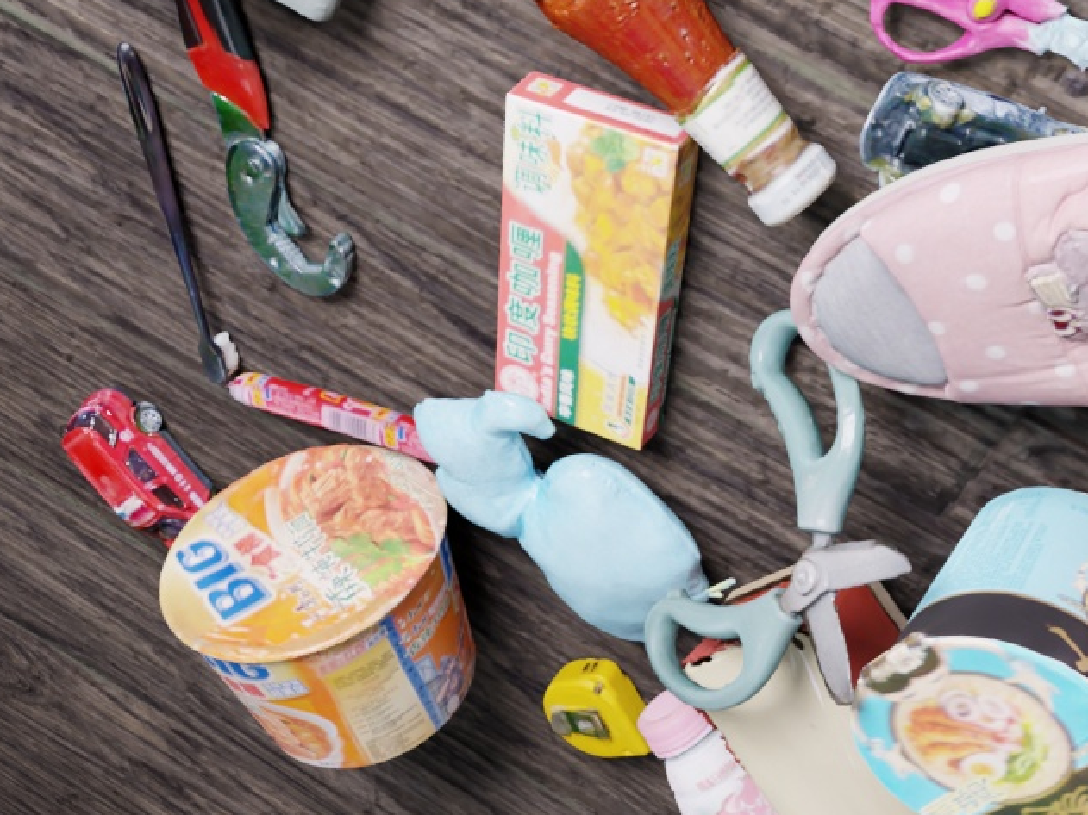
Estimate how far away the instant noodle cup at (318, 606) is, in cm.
82.4
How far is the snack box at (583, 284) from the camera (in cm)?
67.9
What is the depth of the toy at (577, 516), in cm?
75.6
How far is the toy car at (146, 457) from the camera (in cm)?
90.9
